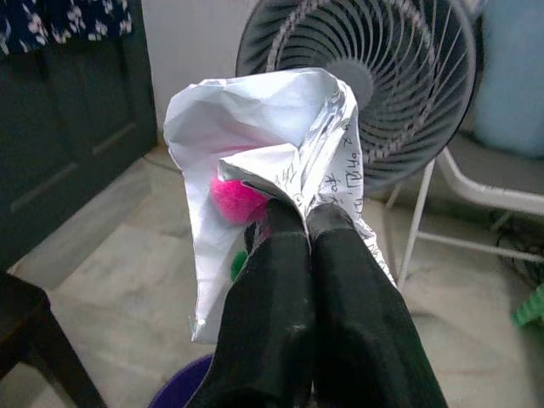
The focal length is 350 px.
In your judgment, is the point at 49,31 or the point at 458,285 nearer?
the point at 49,31

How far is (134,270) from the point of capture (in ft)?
3.121

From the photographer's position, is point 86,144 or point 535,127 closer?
point 535,127

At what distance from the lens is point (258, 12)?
356 mm

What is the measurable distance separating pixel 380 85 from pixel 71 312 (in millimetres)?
876

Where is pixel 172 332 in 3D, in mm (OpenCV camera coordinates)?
(-241, 322, 836)

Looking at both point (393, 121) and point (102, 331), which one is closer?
point (393, 121)

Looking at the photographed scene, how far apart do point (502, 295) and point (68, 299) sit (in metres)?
1.206

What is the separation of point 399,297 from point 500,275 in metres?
1.222

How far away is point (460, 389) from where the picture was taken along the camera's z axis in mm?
796

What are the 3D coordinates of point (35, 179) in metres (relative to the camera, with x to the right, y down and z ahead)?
(-0.640, -0.060, 0.920)

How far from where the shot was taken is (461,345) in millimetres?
864

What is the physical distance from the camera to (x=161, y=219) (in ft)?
3.647

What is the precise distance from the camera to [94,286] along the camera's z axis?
0.901 metres

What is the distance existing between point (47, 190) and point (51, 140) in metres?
0.143

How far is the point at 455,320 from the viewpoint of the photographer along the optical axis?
91.2 cm

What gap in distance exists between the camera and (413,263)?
105.5 cm

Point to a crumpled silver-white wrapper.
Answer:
(264, 144)
